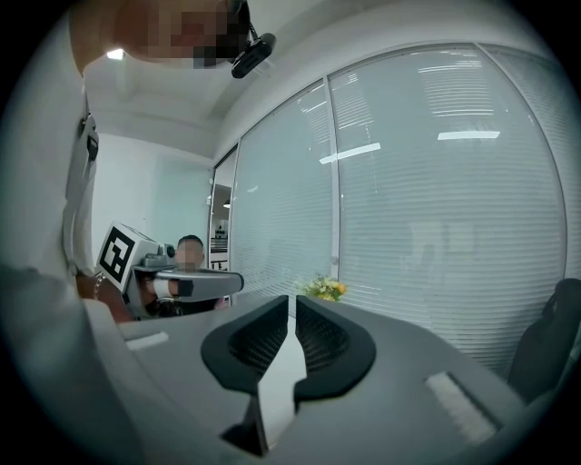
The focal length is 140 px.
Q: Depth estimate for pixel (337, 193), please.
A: Close to 62.0 centimeters.
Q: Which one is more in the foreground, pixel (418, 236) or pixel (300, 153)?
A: Closer: pixel (418, 236)
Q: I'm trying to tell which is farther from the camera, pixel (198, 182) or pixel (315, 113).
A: Pixel (198, 182) lies farther out.
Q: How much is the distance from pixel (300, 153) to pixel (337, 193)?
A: It comes to 39.7 centimeters.
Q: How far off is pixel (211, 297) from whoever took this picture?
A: Estimated at 12.4 centimeters.
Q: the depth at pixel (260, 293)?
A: Estimated at 94.8 centimeters.
